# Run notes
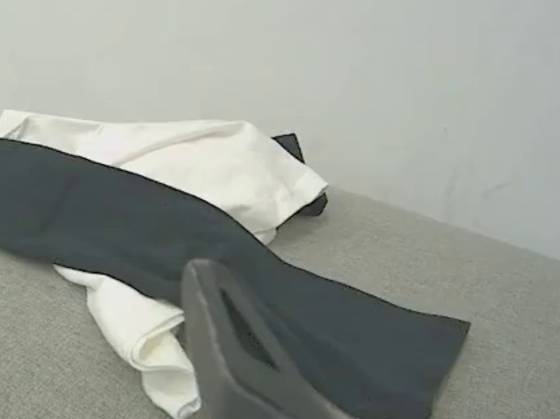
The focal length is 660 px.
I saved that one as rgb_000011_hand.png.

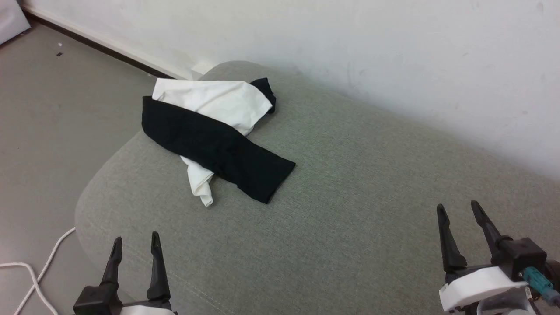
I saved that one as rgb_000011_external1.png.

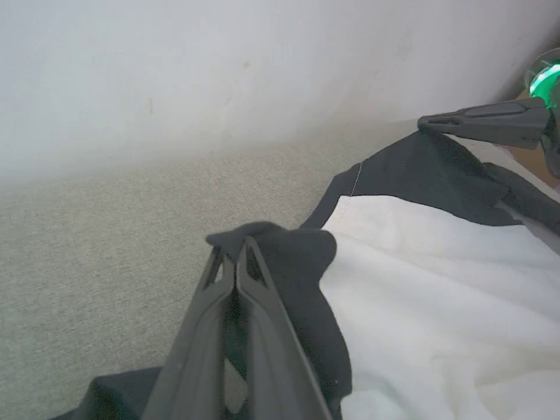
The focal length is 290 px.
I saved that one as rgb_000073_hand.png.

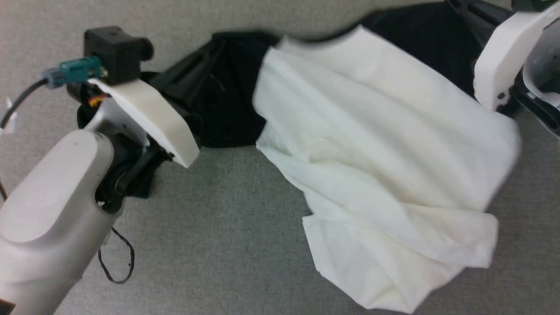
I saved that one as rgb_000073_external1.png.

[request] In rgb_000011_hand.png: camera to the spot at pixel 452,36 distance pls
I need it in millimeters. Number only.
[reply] 680
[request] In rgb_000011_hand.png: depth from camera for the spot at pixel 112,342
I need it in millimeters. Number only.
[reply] 305
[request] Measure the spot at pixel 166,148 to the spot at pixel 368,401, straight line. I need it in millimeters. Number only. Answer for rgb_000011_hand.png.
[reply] 218
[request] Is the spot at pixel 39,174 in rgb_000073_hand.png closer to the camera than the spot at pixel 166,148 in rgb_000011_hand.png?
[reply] Yes
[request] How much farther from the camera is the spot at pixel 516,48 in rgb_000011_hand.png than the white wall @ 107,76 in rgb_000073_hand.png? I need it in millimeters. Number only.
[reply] 393
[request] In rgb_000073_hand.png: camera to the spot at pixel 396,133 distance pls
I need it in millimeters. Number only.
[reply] 451
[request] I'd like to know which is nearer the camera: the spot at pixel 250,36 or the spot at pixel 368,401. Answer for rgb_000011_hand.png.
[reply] spot at pixel 368,401
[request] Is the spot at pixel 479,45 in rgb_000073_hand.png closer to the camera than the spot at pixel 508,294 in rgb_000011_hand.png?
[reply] No
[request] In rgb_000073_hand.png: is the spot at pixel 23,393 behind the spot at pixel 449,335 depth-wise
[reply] No
